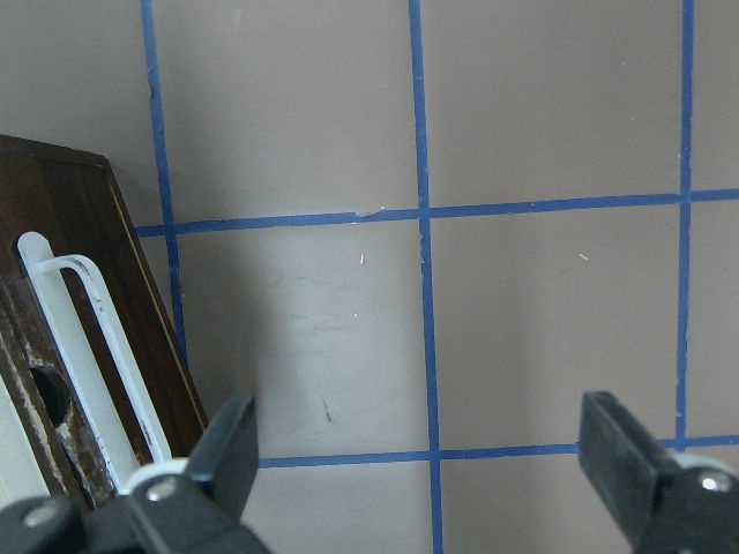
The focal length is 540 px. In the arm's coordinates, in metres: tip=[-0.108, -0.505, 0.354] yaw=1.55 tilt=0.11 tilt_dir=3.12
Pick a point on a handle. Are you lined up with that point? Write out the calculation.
Handle: at (42, 266)
Going straight down, the gripper lands at: (400, 278)
Error right in the picture ≈ -0.229 m
Error up in the picture ≈ 0.029 m
Picture right, in the arm's axes = (cos(yaw), sin(yaw)) = (cos(1.55), sin(1.55)) = (0.021, 1.000)
Picture up, in the arm's axes = (-sin(yaw), cos(yaw)) = (-1.000, 0.021)
Move = error right × picture right + error up × picture up = -0.229 × (0.021, 1.000) + 0.029 × (-1.000, 0.021) = (-0.034, -0.228) m
New position = tip + move = (-0.108, -0.505) + (-0.034, -0.228) = (-0.142, -0.733) m
Distance to move = √((-0.034)² + (-0.228)²) = 0.231 m
Lined up (within 0.02 m)? 0.231 ≥ 0.02, so no
